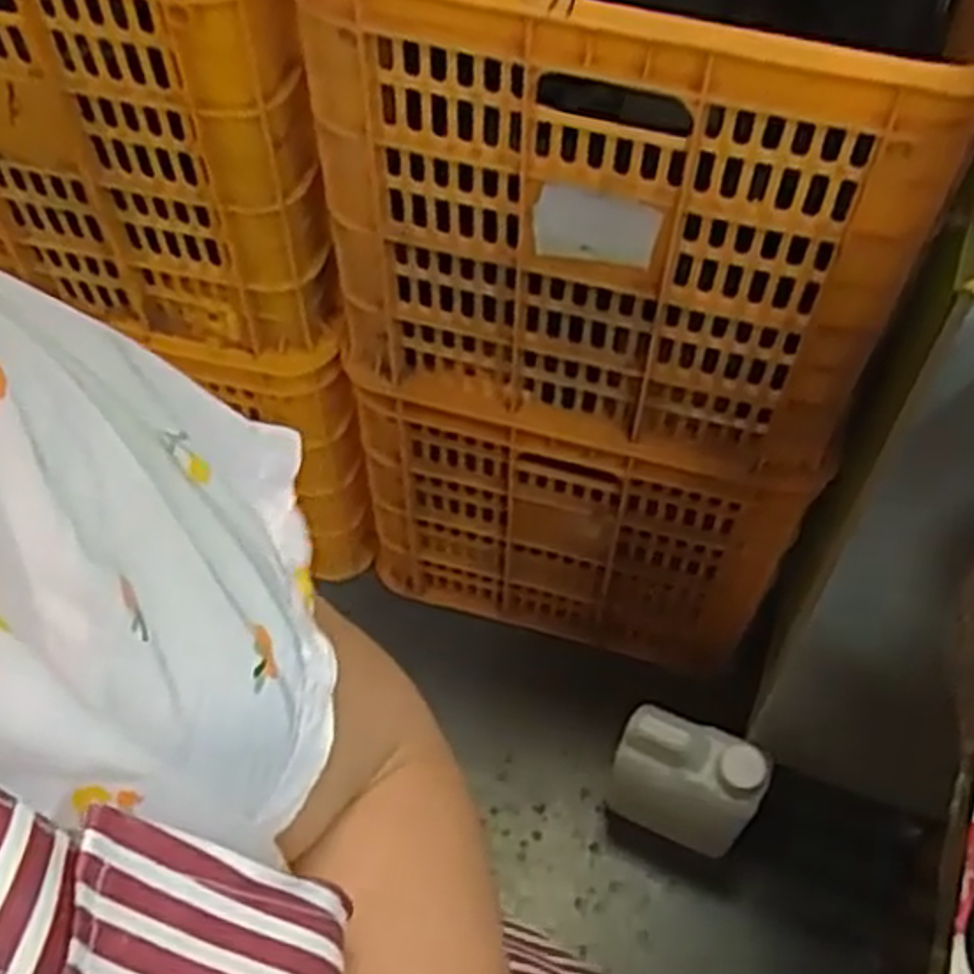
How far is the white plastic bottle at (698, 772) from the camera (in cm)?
106.5
